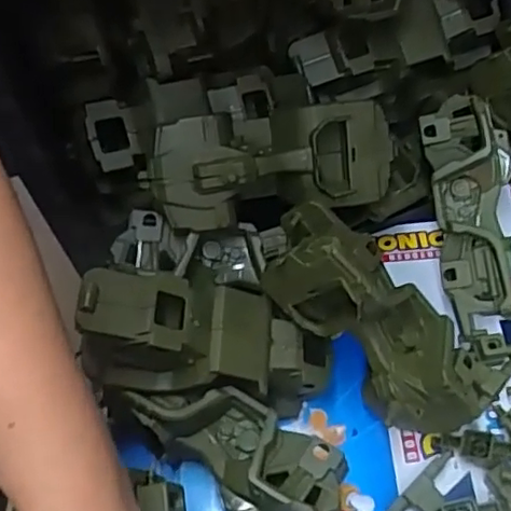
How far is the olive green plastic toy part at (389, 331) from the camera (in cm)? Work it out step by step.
Opposite edges: (283, 217), (472, 421)
Actual span ≈ 19.1 cm
Span in pixels = √((472 - 283)² + (421 - 217)²) = 278 px
Focal length ≈ 640 px
Distance = focal length × actual span / span in pixels = 640 × 19.1 / 278 = 44.0 cm
